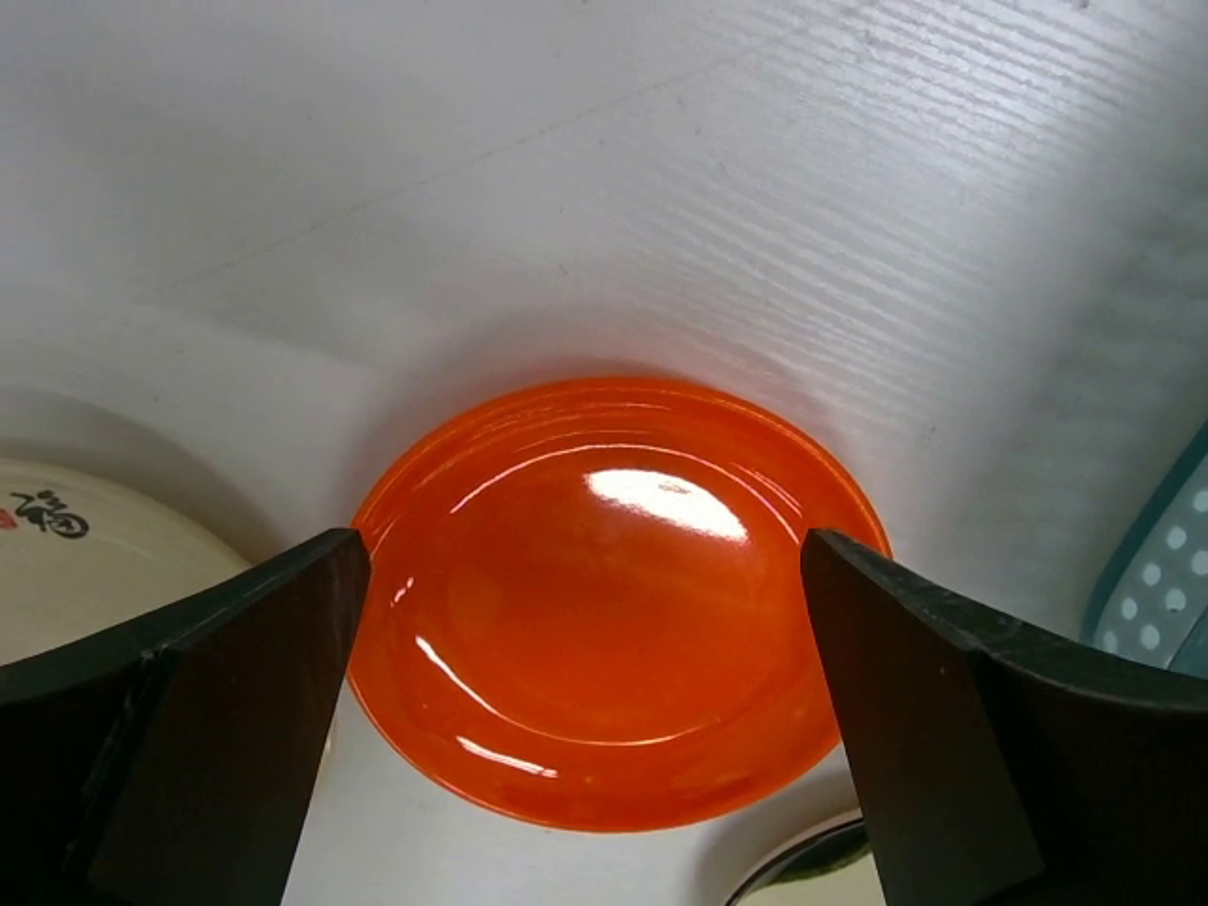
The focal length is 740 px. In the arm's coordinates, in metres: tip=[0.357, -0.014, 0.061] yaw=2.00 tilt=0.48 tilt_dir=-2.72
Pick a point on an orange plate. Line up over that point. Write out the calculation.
Orange plate: at (586, 652)
Where the gripper would land: (585, 461)
Gap right in the image ≈ -0.001 m
Gap up in the image ≈ -0.063 m
Image right, in the arm's axes = (cos(yaw), sin(yaw)) = (cos(2.00), sin(2.00)) = (-0.416, 0.909)
Image up, in the arm's axes = (-sin(yaw), cos(yaw)) = (-0.909, -0.416)
Move = gap right × image right + gap up × image up = -0.001 × (-0.416, 0.909) + (-0.063) × (-0.909, -0.416) = (0.058, 0.025) m
Target = tip + move = (0.357, -0.014) + (0.058, 0.025) = (0.415, 0.011) m
Length of the move = √(0.058² + 0.025²) = 0.063 m
Lined up to begin with (within 0.02 m)? 0.063 ≥ 0.02, so no
